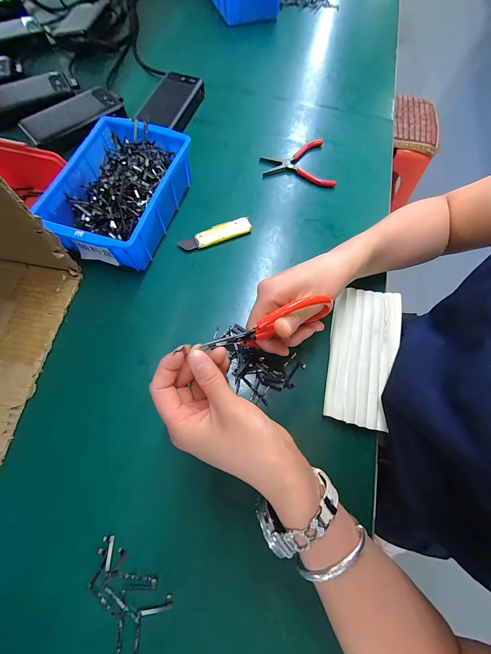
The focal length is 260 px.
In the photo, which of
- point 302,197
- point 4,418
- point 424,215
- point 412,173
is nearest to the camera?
point 4,418

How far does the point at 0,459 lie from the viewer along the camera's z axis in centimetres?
27.1

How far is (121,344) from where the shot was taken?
321 millimetres

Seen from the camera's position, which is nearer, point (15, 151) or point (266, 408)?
point (266, 408)

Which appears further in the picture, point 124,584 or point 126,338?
point 126,338

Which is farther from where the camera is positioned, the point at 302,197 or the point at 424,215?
the point at 302,197

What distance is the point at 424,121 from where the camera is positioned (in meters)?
0.94

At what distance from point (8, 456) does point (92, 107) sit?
21.20 inches

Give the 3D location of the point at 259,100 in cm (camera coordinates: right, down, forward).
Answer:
(2.8, -44.4, 51.3)

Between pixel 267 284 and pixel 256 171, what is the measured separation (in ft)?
0.96

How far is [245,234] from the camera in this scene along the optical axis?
1.256 ft

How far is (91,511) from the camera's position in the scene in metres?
0.26

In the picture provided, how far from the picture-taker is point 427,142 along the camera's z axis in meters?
0.91

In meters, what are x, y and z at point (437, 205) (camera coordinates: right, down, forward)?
(0.249, -0.158, 0.339)

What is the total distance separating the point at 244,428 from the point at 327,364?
161 mm

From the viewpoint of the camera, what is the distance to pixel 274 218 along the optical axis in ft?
1.31

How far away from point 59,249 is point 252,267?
0.24 meters

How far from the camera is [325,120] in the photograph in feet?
1.57

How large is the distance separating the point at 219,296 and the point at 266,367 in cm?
11.3

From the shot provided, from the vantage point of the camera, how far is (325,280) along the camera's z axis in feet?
0.80

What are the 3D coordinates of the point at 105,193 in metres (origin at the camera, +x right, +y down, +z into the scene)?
(-0.183, -0.175, 0.343)

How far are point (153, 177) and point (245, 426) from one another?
13.50 inches

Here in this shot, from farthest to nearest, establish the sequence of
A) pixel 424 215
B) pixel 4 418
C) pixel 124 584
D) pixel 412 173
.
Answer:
pixel 412 173 → pixel 424 215 → pixel 4 418 → pixel 124 584
